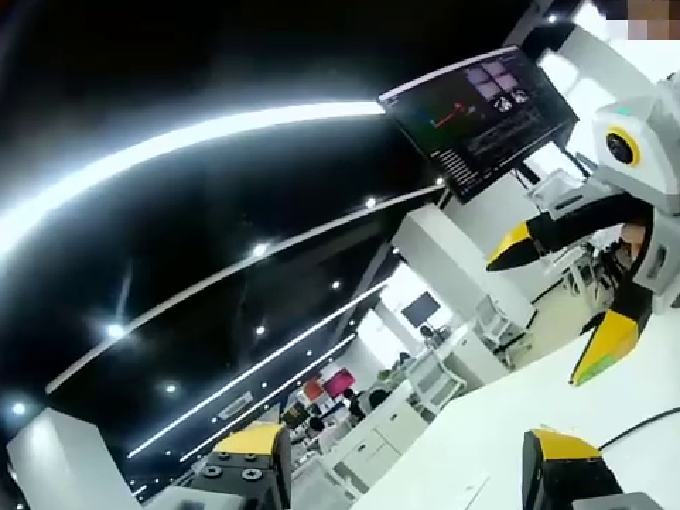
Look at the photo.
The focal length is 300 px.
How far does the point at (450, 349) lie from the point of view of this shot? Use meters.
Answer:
about 2.88 m
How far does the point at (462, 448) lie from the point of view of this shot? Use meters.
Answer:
about 0.65 m
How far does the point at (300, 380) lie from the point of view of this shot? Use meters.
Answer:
about 5.53 m
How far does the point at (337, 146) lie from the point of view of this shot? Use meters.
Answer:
about 3.03 m
